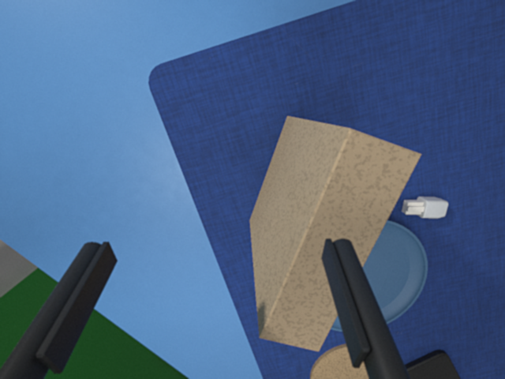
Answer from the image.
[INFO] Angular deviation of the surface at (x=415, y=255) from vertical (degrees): 61 degrees
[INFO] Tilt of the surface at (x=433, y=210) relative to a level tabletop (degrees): 0 degrees
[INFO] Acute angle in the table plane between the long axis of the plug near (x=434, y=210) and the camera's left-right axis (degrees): 2 degrees
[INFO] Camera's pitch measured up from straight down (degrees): 18 degrees
